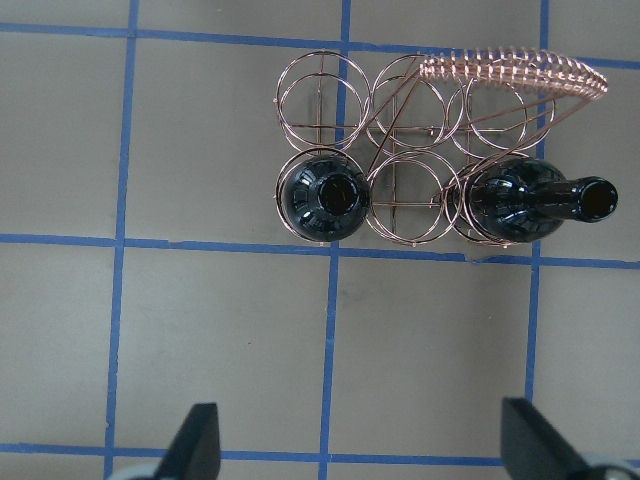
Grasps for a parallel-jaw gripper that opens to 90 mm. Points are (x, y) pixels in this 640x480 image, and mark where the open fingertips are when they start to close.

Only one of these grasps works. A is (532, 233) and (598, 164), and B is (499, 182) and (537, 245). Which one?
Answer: A

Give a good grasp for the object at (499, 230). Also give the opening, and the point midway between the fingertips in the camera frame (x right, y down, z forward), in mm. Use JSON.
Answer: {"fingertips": [[562, 161], [604, 222]], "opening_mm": 51, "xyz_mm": [175, -31, 314]}

